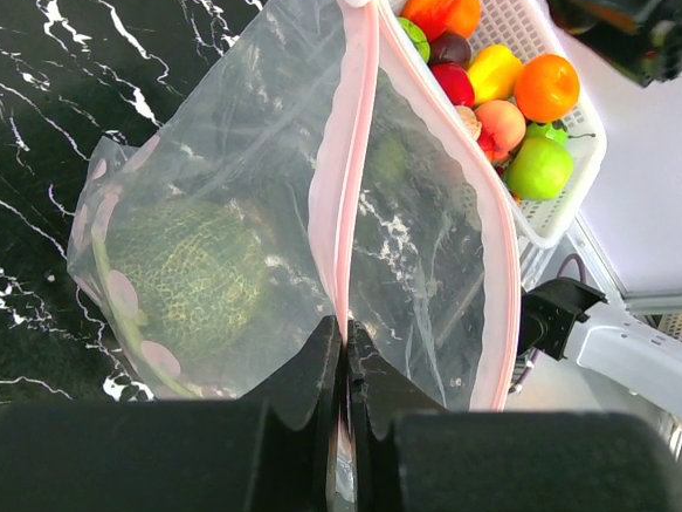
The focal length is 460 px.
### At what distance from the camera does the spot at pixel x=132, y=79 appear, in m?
Approx. 0.414 m.

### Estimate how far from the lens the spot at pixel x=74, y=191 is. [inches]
Approx. 14.8 in.

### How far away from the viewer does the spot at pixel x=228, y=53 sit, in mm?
Approx. 457 mm.

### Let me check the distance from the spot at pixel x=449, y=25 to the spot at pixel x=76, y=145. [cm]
Approx. 43.5 cm.

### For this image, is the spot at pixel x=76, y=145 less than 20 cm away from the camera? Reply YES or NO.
NO.

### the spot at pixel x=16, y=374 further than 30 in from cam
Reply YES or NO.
NO.

